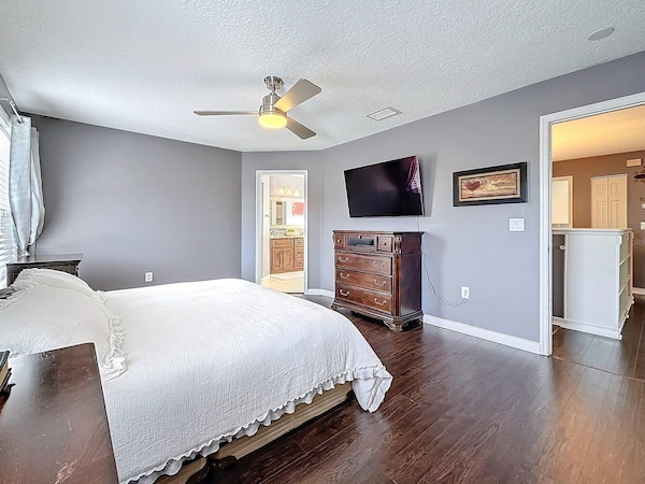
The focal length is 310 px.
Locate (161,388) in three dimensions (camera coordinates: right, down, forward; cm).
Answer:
(-61, 55, 120)

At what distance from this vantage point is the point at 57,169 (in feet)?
12.0

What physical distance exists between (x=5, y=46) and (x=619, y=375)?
16.5 feet

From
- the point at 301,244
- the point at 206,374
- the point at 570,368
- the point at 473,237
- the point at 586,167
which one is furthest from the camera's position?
the point at 301,244

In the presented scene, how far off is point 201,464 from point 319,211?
4162 mm

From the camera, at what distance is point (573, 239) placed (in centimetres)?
347

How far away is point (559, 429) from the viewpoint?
176cm

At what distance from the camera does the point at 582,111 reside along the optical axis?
8.39ft

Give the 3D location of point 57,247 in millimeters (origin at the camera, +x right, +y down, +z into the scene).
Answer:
(-3062, 67, 3686)

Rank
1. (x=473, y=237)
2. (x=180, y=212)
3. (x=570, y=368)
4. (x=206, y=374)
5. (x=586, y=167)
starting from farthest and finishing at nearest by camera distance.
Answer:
(x=586, y=167) → (x=180, y=212) → (x=473, y=237) → (x=570, y=368) → (x=206, y=374)

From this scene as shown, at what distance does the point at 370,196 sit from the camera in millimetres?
4299

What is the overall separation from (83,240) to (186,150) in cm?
176

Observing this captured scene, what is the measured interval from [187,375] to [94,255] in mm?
3479

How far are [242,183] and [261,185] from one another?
32 centimetres

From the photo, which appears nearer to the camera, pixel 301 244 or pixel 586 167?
pixel 586 167

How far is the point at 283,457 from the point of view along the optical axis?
5.19ft

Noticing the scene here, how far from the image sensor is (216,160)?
16.0 feet

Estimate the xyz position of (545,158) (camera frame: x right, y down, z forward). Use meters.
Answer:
(1.99, -0.74, 2.77)

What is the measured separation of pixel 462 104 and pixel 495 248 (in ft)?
5.07

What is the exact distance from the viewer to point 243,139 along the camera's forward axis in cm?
442

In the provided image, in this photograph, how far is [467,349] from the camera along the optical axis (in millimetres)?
2935

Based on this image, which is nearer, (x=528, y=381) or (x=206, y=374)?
(x=206, y=374)
